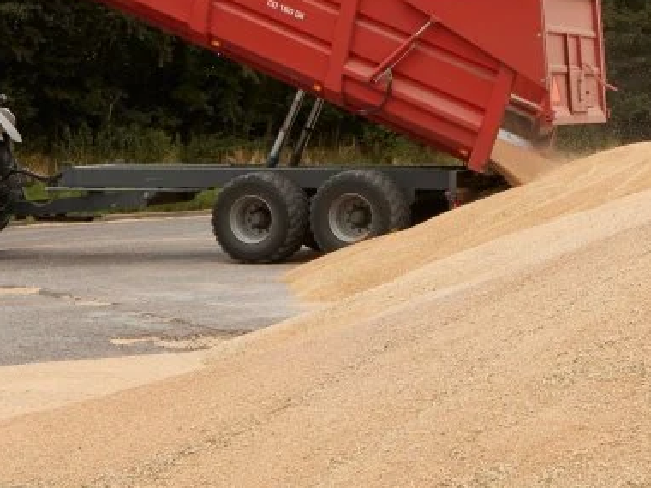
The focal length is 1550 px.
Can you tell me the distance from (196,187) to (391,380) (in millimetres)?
8711

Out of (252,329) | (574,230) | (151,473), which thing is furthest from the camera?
(252,329)

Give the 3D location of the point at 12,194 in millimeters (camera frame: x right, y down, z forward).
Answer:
(-2664, -449, 14171)

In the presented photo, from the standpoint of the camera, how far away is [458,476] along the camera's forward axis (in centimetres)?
437

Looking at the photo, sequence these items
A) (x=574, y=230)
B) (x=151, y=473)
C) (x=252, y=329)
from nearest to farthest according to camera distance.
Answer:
(x=151, y=473), (x=574, y=230), (x=252, y=329)

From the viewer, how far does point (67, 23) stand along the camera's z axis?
22.2m

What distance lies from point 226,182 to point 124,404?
25.4 ft

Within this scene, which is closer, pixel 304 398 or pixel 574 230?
pixel 304 398

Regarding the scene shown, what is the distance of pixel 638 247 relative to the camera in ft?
19.8

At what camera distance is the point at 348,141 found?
57.4 feet

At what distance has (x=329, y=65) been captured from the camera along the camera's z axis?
13020 millimetres

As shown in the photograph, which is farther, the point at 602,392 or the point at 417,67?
the point at 417,67

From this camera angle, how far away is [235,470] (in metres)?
5.16

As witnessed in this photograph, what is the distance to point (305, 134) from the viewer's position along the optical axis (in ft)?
45.9

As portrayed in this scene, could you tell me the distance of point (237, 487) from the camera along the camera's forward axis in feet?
16.4

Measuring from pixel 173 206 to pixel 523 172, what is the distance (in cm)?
862

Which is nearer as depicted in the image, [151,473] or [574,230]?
[151,473]

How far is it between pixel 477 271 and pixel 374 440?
10.6 feet

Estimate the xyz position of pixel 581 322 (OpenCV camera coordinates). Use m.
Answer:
(0.85, 0.27, 5.14)

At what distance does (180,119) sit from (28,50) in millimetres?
2684

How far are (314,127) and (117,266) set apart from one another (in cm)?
227

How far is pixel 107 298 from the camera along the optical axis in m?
11.4

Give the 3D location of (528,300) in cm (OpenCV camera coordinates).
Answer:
(76, 22, 585)
